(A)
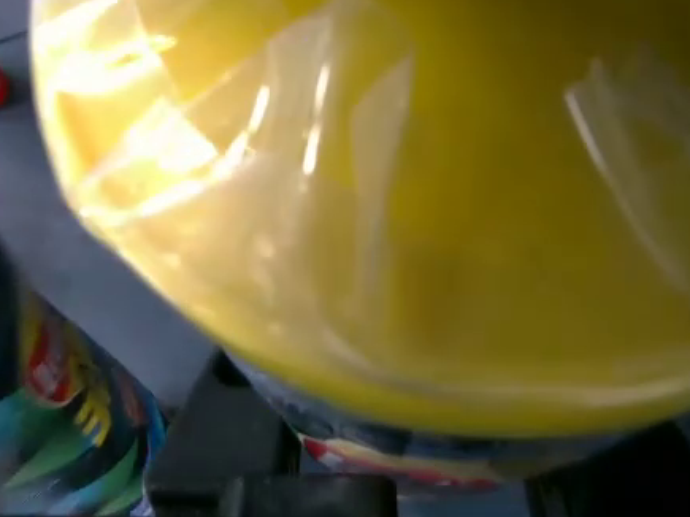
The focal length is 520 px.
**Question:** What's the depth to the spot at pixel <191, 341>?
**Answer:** 30.0 centimeters

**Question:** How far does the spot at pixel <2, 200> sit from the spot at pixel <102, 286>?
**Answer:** 10.3 centimeters

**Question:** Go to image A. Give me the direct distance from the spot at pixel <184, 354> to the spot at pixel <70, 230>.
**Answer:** 12.0 centimeters

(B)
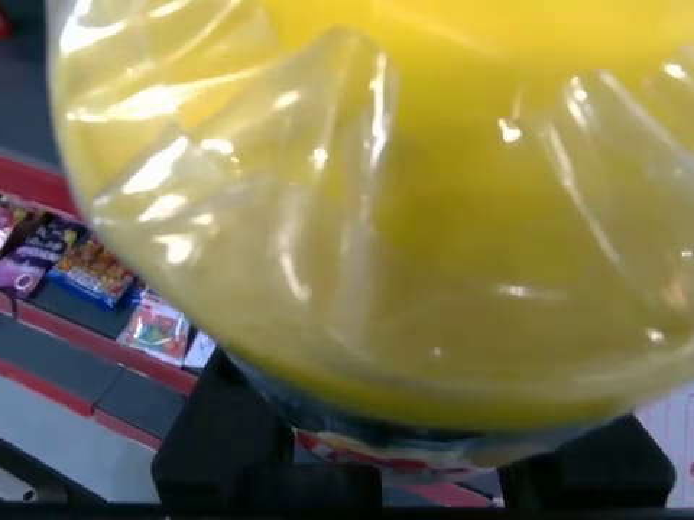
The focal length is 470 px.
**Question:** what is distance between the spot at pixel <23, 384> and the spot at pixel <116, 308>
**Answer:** 65.9 centimeters

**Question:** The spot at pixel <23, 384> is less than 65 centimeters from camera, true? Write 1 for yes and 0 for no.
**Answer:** 0

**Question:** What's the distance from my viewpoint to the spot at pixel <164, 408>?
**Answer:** 112.0 centimeters

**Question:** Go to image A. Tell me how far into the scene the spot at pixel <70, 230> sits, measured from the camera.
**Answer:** 33.9 centimeters

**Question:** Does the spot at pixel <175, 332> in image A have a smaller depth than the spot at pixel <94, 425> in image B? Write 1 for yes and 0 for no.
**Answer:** 1

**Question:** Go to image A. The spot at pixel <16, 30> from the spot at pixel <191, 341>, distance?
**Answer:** 35.2 centimeters

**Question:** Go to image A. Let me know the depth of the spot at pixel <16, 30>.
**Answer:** 45.5 centimeters

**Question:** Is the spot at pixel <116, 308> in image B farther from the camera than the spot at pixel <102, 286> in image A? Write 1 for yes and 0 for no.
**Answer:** 1

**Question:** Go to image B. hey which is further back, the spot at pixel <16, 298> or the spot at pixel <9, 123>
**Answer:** the spot at pixel <16, 298>

